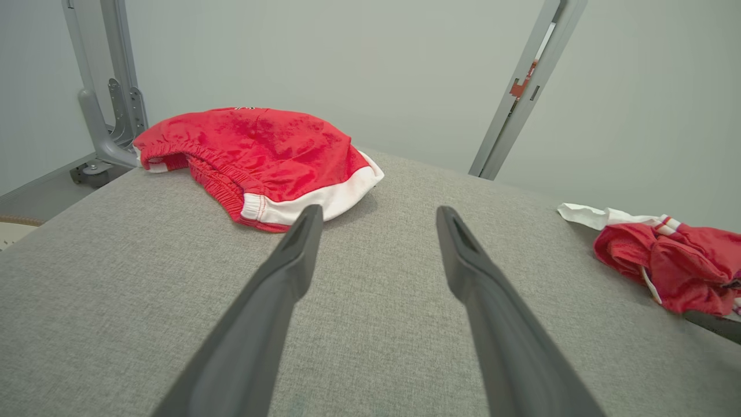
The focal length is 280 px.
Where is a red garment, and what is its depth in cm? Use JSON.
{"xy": [688, 256], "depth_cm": 24.9}
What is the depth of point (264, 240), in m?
0.24
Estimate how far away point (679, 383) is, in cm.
21.2
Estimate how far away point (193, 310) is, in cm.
18.8
